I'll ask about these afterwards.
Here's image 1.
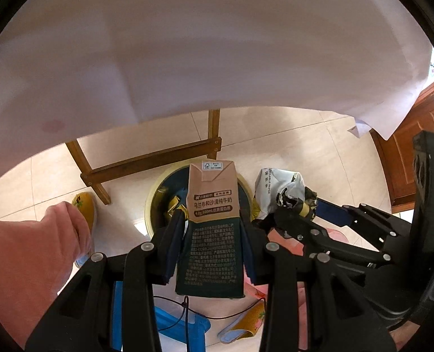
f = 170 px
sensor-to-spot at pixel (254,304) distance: 50.7 cm
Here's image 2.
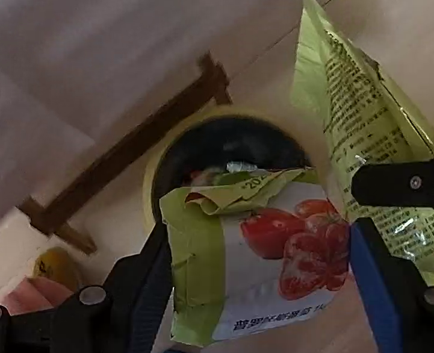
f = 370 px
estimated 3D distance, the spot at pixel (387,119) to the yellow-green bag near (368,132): 1.0 cm
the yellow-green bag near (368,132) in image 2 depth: 14.3 cm
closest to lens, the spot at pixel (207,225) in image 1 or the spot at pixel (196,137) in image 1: the spot at pixel (207,225) in image 1
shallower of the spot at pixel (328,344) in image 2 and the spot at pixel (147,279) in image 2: the spot at pixel (147,279) in image 2
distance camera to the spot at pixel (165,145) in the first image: 62.2 cm
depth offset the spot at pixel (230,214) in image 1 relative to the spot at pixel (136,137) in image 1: -48.4 cm
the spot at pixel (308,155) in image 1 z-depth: 75.2 cm
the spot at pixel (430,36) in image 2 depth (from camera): 72.2 cm
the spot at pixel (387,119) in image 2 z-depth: 13.6 cm
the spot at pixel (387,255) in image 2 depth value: 8.8 cm
